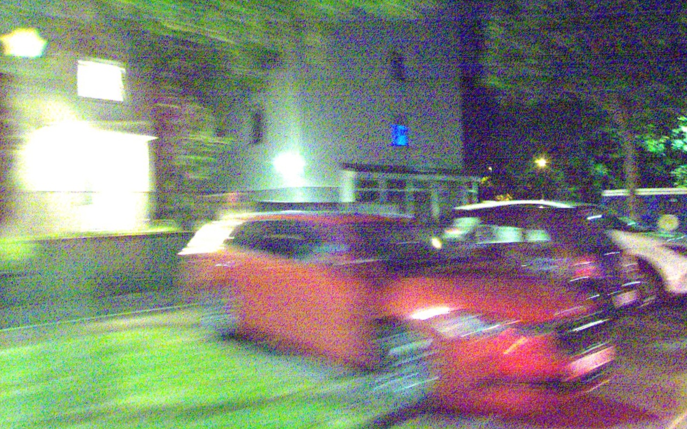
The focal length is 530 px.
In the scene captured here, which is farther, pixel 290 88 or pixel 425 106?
pixel 425 106

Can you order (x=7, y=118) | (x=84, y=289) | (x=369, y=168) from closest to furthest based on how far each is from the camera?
1. (x=84, y=289)
2. (x=7, y=118)
3. (x=369, y=168)

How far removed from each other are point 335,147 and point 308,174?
1729mm

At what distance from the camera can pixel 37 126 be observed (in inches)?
493

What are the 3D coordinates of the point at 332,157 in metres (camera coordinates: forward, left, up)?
(19.69, 0.42, 2.04)

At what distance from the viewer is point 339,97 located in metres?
19.9

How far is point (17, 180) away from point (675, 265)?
13303 mm

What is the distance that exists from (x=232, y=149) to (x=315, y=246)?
55.6ft

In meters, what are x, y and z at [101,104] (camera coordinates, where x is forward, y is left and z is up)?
(13.65, 6.50, 2.84)

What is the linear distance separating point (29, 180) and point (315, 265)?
35.0 ft

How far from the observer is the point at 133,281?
9.60 m

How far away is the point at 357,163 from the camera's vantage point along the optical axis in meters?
20.6

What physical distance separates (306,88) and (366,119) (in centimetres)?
324

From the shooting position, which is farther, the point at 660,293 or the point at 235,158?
the point at 235,158

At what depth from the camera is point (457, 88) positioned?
1008 inches

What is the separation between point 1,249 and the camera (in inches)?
353

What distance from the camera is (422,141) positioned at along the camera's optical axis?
23.6m

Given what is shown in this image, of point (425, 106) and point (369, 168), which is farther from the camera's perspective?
point (425, 106)

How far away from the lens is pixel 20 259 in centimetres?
833

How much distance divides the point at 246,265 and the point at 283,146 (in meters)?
13.9

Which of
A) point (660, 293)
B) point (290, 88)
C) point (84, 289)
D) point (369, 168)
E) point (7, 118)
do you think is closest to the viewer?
point (660, 293)

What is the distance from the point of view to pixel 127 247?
9.52 m

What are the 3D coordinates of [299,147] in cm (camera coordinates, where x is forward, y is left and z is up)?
(1856, 157, 230)
